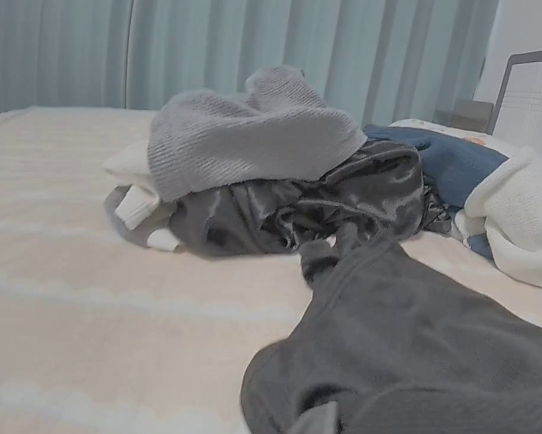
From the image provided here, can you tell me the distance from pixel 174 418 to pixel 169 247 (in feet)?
0.459

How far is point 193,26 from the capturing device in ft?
4.489

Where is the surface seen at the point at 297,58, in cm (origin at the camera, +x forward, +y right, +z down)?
(133.9, 9.1, -72.7)

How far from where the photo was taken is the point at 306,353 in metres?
0.132

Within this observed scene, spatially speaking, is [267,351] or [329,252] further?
[329,252]

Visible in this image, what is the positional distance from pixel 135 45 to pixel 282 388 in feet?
5.785

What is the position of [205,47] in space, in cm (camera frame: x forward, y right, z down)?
(139.5, -33.7, -79.4)

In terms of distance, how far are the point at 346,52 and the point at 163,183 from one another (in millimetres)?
1353

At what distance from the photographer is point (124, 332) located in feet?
0.517

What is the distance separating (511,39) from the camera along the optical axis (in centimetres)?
91.1

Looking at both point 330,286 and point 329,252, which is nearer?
point 330,286

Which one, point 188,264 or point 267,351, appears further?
point 188,264

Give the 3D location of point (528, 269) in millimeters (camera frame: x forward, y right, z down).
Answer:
(215, 236, 45)

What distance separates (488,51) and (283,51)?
956 millimetres

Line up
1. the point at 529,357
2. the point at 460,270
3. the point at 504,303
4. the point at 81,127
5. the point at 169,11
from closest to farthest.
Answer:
the point at 529,357 → the point at 504,303 → the point at 460,270 → the point at 81,127 → the point at 169,11

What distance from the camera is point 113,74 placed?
1501 millimetres

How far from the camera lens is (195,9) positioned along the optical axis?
1.335 m

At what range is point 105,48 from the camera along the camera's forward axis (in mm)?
1463

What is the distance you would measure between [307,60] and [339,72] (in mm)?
155

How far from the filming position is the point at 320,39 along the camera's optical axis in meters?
1.288

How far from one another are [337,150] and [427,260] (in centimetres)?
13.4

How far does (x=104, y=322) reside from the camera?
0.534 feet

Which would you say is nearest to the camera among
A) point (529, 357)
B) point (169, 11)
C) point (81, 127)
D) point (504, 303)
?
point (529, 357)
